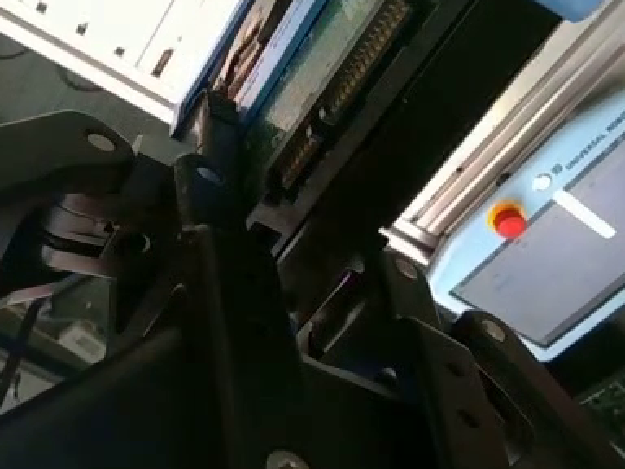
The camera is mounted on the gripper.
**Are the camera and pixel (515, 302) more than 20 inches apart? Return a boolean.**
True

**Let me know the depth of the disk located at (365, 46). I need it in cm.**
12 centimetres from the camera.

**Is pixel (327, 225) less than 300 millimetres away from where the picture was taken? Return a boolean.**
True

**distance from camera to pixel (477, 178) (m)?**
Roughly 0.70 metres.

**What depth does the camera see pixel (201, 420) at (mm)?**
73 millimetres, roughly.

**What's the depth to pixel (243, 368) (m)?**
Roughly 0.08 metres from the viewpoint.

